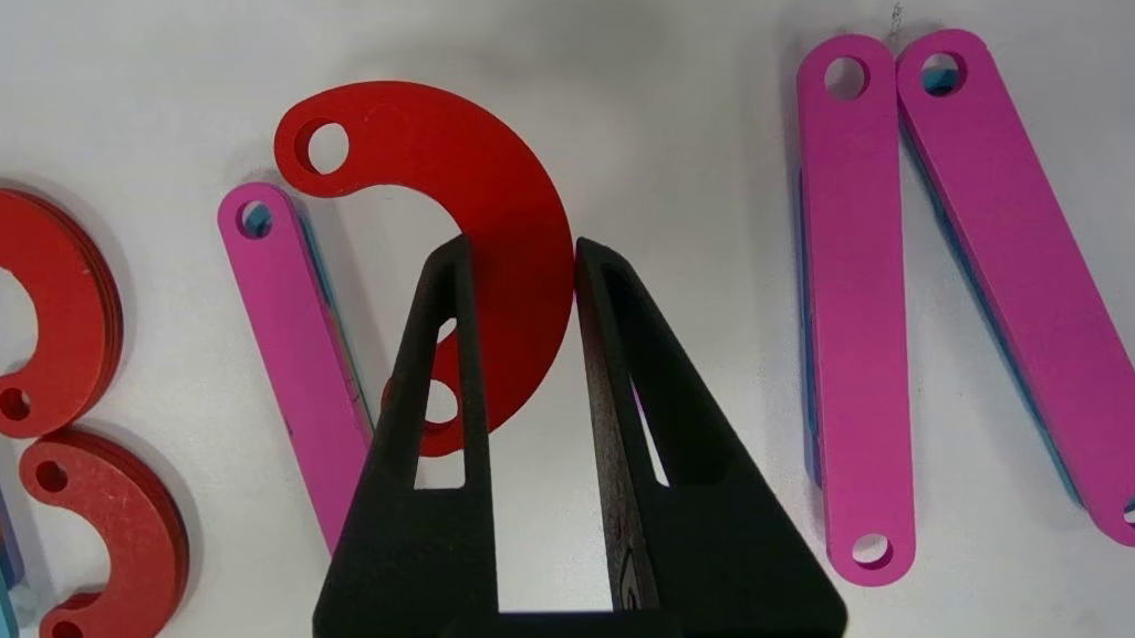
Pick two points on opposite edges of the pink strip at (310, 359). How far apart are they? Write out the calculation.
Physical size ≈ 2.2 cm
Edge pixels: (268, 374), (344, 348)
Size in the image = √((344 - 268)² + (374 - 348)²) = 80 px
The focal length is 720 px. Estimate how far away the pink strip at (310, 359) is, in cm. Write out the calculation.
Distance = focal length × physical size / size in the image = 720 × 2.2 / 80 = 19.8 cm
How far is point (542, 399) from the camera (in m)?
0.189
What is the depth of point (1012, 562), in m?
0.181
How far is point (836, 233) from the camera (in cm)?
16.2
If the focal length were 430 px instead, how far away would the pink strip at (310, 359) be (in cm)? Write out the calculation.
Distance = focal length × physical size / size in the image = 430 × 2.2 / 80 = 11.8 cm
